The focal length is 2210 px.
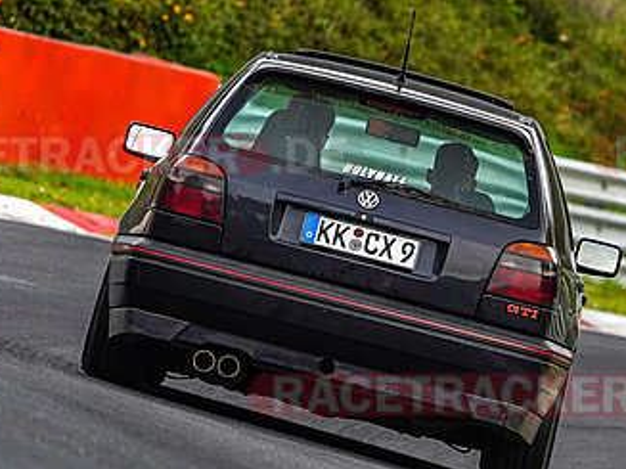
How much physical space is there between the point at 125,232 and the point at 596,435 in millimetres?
4134

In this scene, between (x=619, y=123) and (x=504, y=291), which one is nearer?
(x=504, y=291)

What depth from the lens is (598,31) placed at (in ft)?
78.2

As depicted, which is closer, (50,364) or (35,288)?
(50,364)

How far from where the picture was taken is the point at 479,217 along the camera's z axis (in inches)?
310

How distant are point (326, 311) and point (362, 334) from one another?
0.49 feet

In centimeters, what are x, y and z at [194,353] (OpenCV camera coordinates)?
(-42, 42, 793)

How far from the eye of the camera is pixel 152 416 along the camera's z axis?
756 cm

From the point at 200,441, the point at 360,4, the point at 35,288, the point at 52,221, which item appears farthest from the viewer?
the point at 360,4

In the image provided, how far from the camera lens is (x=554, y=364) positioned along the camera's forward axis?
25.6 feet

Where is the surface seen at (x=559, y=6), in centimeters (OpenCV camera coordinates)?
(269, -248, 2392)

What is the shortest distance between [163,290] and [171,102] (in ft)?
29.7

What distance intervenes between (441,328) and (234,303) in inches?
28.5

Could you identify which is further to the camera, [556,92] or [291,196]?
[556,92]

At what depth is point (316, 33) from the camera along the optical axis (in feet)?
68.7

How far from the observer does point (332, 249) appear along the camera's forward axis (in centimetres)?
777

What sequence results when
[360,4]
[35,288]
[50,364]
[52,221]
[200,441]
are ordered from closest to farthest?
[200,441], [50,364], [35,288], [52,221], [360,4]

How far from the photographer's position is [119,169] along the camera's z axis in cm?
1709

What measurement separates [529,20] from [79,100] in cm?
842

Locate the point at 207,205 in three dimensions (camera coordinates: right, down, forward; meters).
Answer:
(-0.37, -0.10, 7.86)

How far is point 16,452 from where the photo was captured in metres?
6.38

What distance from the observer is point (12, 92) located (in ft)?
52.5

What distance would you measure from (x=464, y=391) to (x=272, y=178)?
1.02 m
